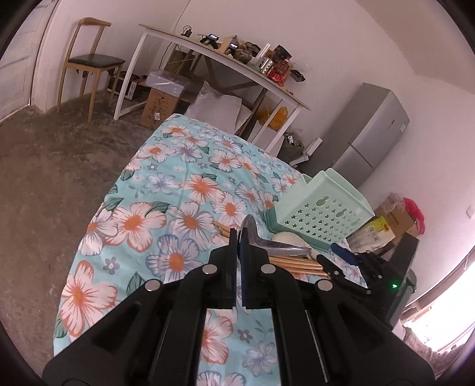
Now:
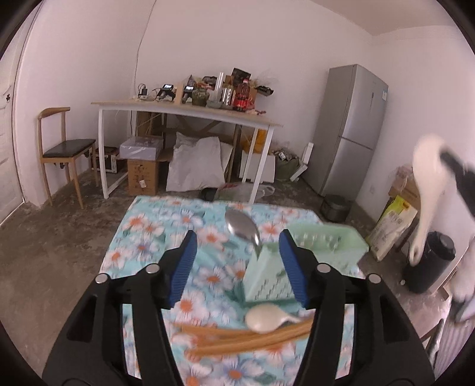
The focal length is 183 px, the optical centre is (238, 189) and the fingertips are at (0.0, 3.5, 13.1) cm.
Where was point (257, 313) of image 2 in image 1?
[285, 236]
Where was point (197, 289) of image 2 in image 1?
[240, 198]
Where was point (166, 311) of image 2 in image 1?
[212, 209]
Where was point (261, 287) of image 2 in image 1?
[297, 213]
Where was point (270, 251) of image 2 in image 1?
[325, 175]
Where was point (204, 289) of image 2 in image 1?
[245, 201]
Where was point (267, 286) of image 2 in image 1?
[301, 213]
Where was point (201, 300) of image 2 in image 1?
[244, 208]
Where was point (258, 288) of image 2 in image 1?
[293, 213]
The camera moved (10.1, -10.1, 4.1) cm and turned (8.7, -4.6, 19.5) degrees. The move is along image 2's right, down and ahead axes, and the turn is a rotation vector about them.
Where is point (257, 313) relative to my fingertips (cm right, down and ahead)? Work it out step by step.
In image 1: (285, 236)
Lens distortion: too large to triangulate
Estimated depth ≈ 22.8 cm
Right of the camera ≈ 2.9 cm
Down from the camera ≈ 18.7 cm
From the fingertips = (right, down, depth) - fingertips = (2.9, 18.7, 22.8) - (0.0, 3.5, 13.1) = (2.9, 15.2, 9.7) cm
Is that point where the fingertips would close? no
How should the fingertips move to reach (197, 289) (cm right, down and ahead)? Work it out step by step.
In image 1: (240, 198)
Lens distortion: too large to triangulate
Estimated depth ≈ 24.5 cm
Right of the camera ≈ -6.3 cm
Down from the camera ≈ 15.4 cm
From the fingertips = (right, down, depth) - fingertips = (-6.3, 15.4, 24.5) - (0.0, 3.5, 13.1) = (-6.3, 11.9, 11.4) cm
Is that point where the fingertips would close? no
